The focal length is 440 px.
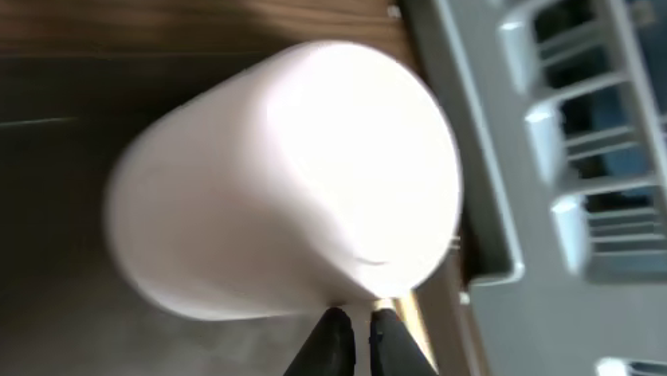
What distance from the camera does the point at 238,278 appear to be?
0.107 m

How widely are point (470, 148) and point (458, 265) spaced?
0.059m

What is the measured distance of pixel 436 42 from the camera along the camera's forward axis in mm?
211

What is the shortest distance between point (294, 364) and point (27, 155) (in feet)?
0.350

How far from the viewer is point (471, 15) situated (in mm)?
188

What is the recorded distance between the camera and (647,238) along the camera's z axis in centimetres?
15.9

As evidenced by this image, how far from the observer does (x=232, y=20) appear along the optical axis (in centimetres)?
17.5

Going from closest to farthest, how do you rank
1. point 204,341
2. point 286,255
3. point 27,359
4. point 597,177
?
1. point 286,255
2. point 27,359
3. point 204,341
4. point 597,177

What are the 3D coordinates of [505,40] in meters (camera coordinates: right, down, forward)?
(0.073, -0.062, 0.179)

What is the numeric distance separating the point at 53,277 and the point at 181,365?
0.047 metres

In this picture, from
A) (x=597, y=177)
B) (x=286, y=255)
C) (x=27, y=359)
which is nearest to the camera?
(x=286, y=255)

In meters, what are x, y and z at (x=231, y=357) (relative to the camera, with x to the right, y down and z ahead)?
(-0.035, 0.058, 0.152)

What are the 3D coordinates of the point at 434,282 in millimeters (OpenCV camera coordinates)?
(48, 45, 205)

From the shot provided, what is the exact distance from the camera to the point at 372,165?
0.092 meters

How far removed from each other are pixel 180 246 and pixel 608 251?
164mm

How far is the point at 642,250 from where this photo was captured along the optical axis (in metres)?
0.161

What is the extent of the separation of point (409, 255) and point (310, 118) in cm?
3.7

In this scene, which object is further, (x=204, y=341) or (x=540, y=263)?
(x=540, y=263)

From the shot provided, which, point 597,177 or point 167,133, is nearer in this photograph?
point 167,133

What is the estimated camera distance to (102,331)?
0.132 m

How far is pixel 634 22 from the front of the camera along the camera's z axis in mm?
188

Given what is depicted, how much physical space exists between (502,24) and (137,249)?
0.162 metres

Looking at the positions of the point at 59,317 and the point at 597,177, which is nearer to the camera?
the point at 59,317
